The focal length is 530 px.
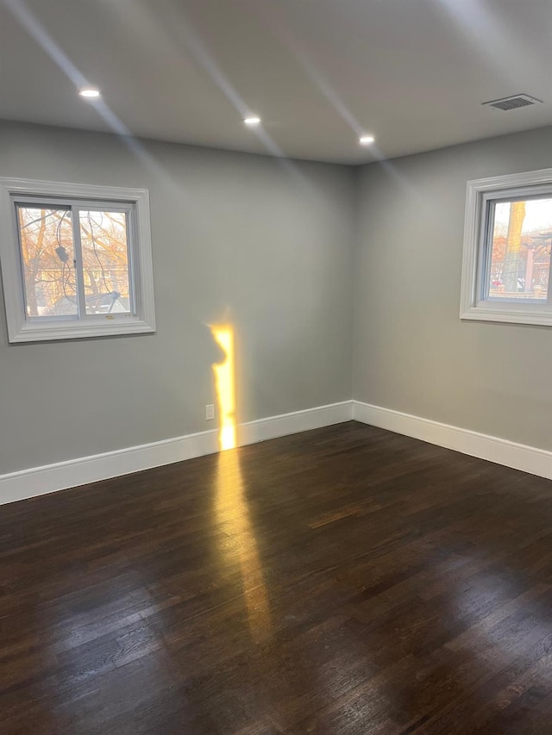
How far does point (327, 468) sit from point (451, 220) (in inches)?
86.9

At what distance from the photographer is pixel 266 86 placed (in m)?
2.65

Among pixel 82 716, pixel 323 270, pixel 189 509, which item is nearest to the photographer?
pixel 82 716

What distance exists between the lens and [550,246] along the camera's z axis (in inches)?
146

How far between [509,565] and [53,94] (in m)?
3.40

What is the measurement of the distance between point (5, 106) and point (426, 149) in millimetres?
2988

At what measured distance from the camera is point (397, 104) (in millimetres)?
2982

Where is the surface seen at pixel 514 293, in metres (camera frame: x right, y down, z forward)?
(1.80, -0.56, 3.99)

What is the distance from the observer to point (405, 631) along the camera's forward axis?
2244 mm

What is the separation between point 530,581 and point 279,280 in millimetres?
2990

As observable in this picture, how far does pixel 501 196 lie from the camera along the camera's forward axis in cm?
391

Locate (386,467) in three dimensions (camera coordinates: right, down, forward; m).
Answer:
(0.85, 0.77, 4.07)

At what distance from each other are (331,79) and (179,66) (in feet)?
2.38

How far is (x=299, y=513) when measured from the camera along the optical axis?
131 inches

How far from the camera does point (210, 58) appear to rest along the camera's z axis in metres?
2.28

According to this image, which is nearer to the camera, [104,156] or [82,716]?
[82,716]

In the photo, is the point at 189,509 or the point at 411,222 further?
the point at 411,222

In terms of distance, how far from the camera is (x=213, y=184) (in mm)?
4133

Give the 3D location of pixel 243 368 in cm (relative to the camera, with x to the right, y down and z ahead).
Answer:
(-28, 1, 452)

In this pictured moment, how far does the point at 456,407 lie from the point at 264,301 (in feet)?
6.05

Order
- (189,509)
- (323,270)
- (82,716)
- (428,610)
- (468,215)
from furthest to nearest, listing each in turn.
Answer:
(323,270), (468,215), (189,509), (428,610), (82,716)

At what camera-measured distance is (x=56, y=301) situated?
367cm
